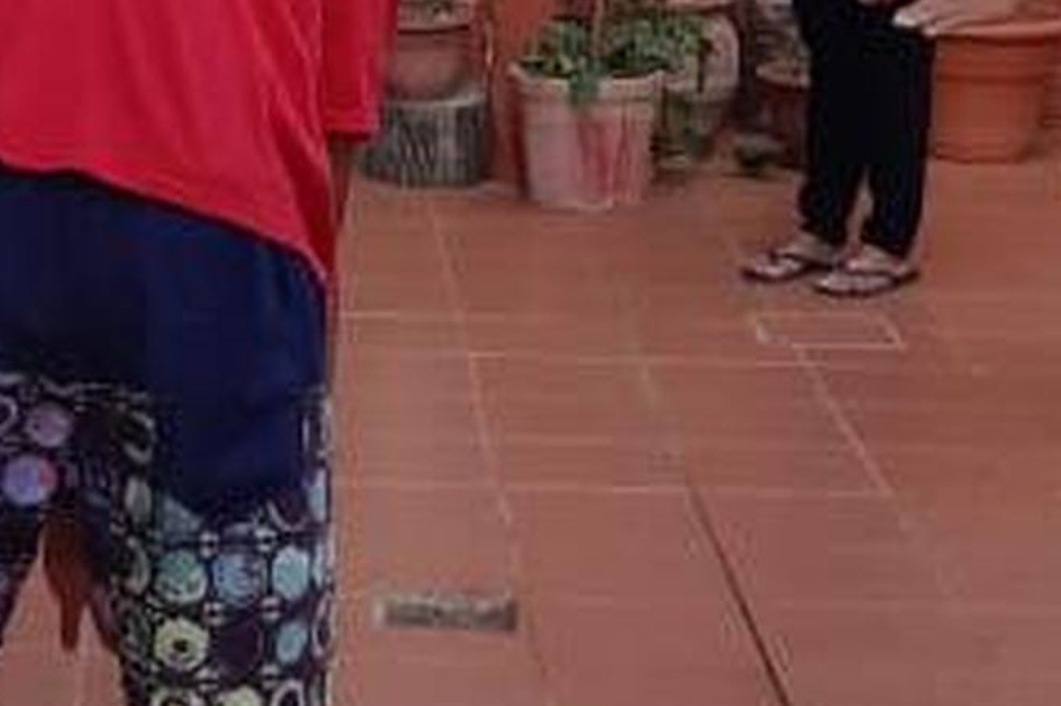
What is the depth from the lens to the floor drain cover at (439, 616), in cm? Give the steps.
Edge pixels: (375, 611), (520, 615)
True size across the line of sight ≈ 21.3 cm
Apparent size = sqrt((520 - 375)^2 + (615 - 611)^2) = 145 px
Focal length ≈ 4080 px
Distance from the camera = focal length * true size / apparent size = 4080 * 21.3 / 145 = 599.3 cm
